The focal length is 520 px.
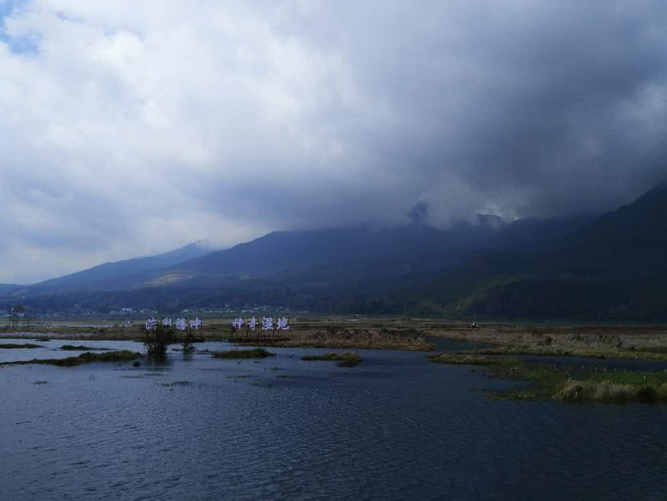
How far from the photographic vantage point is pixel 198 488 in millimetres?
26218

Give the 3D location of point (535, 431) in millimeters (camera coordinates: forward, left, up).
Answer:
(36525, -14150, -12616)

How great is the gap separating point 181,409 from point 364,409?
1554 cm

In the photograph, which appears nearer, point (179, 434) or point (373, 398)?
point (179, 434)

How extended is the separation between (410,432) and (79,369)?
55584 mm

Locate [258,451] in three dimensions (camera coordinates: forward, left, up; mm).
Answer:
(32500, 4541, -12279)

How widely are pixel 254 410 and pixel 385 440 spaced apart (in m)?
14.3

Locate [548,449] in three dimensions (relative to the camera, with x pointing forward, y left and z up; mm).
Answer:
(31985, -13177, -12162)

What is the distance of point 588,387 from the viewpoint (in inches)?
1952

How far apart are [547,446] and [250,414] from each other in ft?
74.5

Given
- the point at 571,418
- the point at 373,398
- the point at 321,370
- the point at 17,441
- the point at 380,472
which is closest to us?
the point at 380,472

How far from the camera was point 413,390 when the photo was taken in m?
55.1

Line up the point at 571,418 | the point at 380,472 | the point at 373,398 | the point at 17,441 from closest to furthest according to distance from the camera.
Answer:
the point at 380,472 < the point at 17,441 < the point at 571,418 < the point at 373,398

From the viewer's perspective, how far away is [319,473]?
2843 cm

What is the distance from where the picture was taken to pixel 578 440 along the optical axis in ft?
111

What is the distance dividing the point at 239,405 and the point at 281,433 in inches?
446

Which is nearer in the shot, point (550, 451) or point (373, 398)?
point (550, 451)

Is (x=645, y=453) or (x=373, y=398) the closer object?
(x=645, y=453)

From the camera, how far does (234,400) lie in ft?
164

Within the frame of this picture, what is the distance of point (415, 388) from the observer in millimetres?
56139

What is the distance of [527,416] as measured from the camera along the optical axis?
135 ft

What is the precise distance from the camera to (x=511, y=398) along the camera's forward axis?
161ft

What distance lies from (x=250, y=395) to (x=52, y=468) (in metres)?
25.0
